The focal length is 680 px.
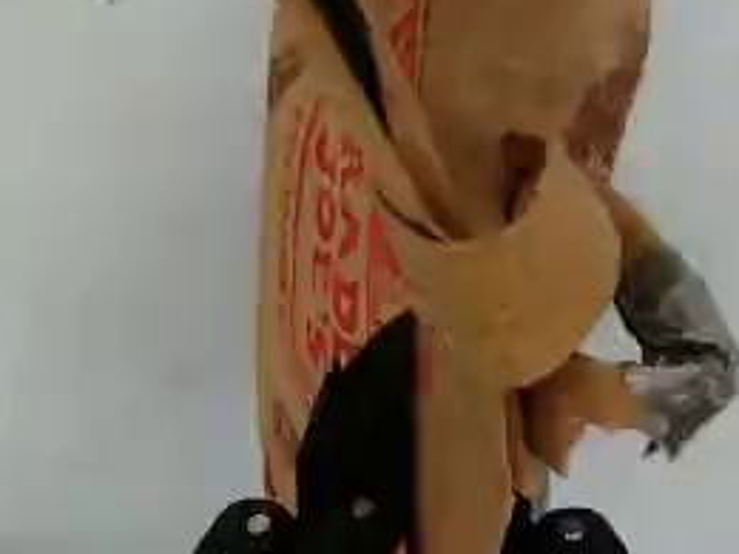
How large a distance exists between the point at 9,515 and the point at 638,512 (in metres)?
0.580

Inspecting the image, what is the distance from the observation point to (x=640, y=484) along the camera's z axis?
2.052 ft

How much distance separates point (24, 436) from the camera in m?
0.632

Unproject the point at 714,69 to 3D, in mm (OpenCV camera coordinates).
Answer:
(271, -164, 510)

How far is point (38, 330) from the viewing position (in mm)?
600

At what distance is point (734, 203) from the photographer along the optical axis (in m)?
0.543

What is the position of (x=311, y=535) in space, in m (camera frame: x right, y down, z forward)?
(-0.011, 0.049, 0.133)

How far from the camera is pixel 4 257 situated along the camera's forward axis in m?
0.581

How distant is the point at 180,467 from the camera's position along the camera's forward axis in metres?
0.635

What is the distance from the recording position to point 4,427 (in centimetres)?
63.0

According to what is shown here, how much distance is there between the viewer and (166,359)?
0.604m

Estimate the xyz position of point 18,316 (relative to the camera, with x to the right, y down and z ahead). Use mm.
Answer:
(-296, 32, 596)

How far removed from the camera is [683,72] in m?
0.512

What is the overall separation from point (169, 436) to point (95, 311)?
12.9 centimetres
